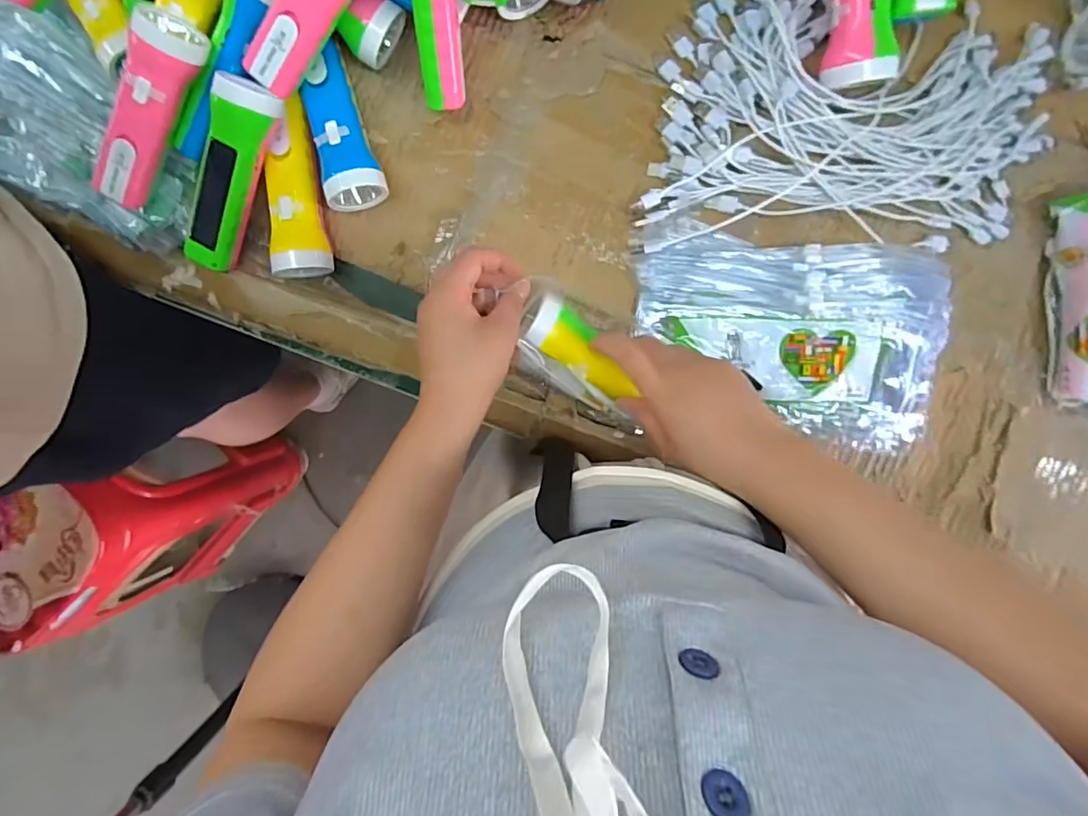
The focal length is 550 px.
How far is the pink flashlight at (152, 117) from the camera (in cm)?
45.5
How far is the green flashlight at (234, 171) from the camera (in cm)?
46.4
